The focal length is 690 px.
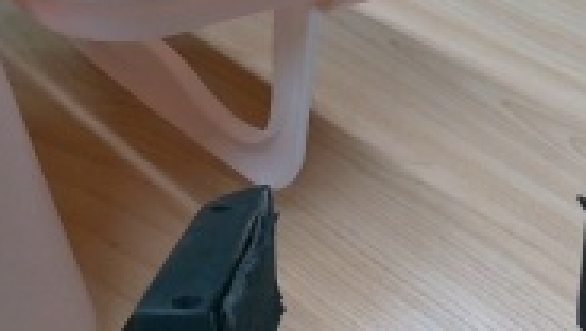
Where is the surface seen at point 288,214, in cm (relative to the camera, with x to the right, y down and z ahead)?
(-0.1, 2.0, 27.7)

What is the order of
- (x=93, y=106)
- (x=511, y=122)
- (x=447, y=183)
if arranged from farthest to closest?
1. (x=93, y=106)
2. (x=511, y=122)
3. (x=447, y=183)

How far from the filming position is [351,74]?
0.35m

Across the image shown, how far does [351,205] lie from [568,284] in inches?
3.50

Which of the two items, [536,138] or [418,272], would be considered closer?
[418,272]

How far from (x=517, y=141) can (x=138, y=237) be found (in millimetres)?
166

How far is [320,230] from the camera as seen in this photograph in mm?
269

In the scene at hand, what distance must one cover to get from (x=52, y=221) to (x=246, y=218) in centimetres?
12.5

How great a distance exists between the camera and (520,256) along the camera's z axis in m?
0.25

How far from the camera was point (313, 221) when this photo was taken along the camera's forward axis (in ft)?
0.89

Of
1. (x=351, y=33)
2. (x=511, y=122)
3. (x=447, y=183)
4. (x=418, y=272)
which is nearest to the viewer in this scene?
(x=418, y=272)

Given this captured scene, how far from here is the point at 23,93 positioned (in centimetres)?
35.2

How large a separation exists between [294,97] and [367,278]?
70 mm

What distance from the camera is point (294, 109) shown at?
0.25m

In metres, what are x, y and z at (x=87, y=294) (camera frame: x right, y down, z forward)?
(-0.065, 0.042, 0.230)

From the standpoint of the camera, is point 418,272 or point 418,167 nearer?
point 418,272

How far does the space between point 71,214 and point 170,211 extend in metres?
0.04

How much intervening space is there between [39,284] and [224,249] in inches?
5.09

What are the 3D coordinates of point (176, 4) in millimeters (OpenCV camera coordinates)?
(-32, -45, 200)

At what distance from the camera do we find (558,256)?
25.0 centimetres

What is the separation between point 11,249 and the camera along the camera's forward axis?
0.598 ft

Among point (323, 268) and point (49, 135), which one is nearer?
point (323, 268)

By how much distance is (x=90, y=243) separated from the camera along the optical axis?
0.27 metres
